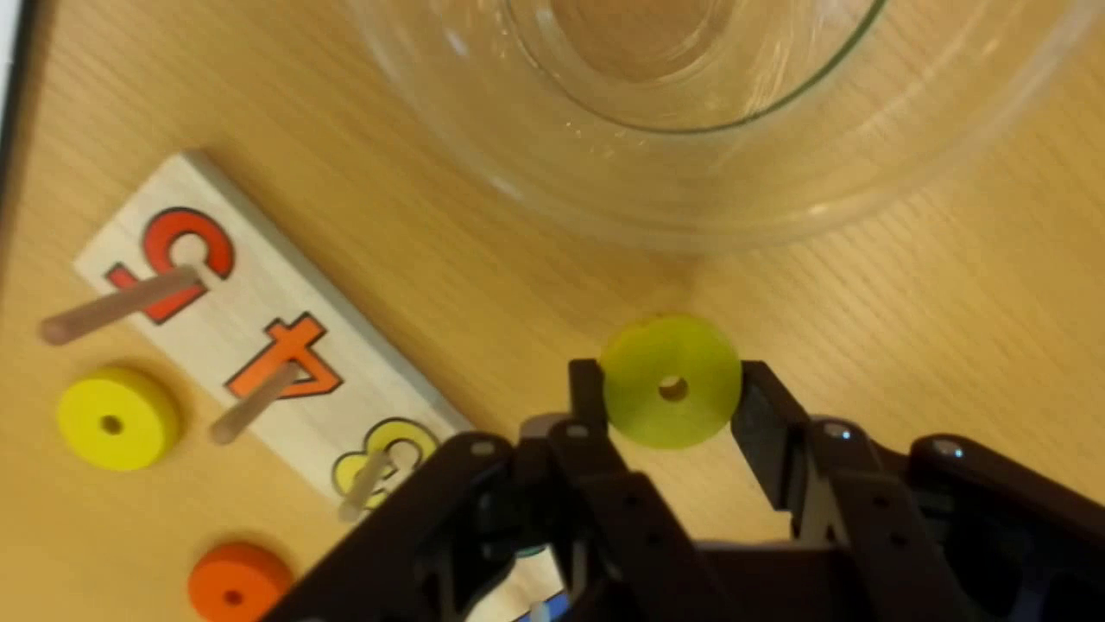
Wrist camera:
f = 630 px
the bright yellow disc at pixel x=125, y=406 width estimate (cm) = 4.0
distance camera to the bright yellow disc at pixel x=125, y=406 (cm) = 21.2
